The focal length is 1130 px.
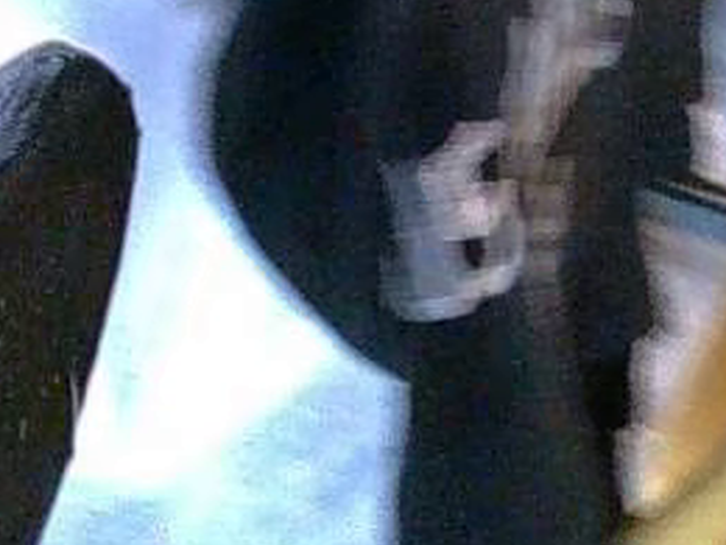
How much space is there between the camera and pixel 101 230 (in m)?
0.086

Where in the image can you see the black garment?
(484,88)

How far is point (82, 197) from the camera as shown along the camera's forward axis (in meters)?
0.081

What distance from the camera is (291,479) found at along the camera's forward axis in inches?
32.74

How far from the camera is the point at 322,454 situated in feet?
2.763

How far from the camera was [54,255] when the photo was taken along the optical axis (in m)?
0.075

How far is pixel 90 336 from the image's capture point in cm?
8.6

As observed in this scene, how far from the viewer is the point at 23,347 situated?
0.236 ft

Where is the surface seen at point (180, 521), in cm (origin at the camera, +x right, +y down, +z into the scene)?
(-12.4, 16.6, 81.1)

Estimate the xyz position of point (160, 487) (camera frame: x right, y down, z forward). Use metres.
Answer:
(-0.139, 0.146, 0.821)

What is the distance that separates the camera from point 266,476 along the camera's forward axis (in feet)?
2.727
